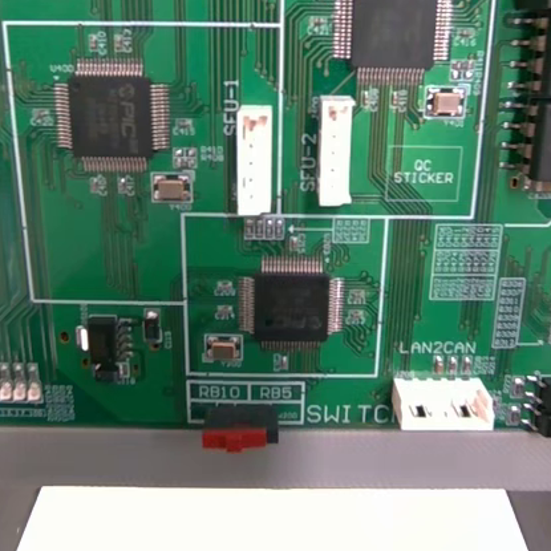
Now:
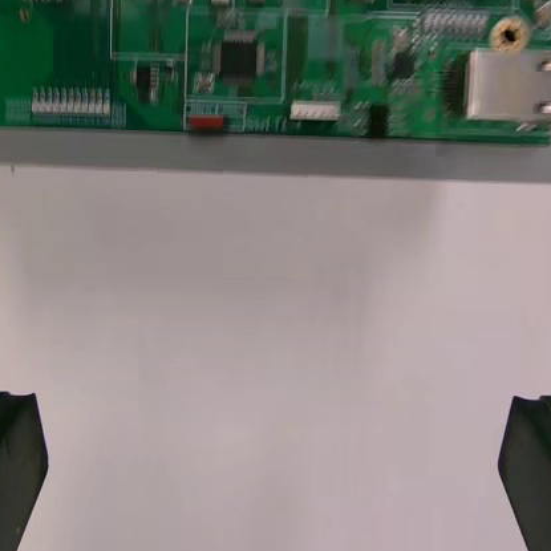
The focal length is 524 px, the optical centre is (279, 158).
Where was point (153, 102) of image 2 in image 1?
[124, 381]
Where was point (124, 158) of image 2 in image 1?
[76, 472]
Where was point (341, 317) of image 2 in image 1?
hidden
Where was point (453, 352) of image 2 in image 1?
hidden
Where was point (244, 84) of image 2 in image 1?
[303, 349]
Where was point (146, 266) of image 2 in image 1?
hidden
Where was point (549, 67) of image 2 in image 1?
out of view
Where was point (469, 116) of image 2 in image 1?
out of view
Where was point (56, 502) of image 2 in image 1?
out of view
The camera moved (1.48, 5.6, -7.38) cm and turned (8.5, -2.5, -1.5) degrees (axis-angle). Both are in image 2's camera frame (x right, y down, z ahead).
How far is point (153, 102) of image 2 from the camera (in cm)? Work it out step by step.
In image 1: (124, 381)
Lens distortion: small
Corrected for the turn = (124, 381) rotated by (-8.5, 2.5, 1.5) degrees = (130, 472)
Shift in y = 472 - 102 = 370 px
Pixels from centre = 472 - 158 = 314 px
Depth = (focal length · move down - pixels from centre · move ahead) / shift = (524 · 5.6 - 314 · (-7.38)) / 370 = (2934.4 - (-2317.32)) / 370 = 5251.72 / 370 = 14.2 cm
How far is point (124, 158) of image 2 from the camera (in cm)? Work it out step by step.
In image 1: (76, 472)
Lens distortion: too large to triangulate
Estimated depth ≈ 14.3 cm
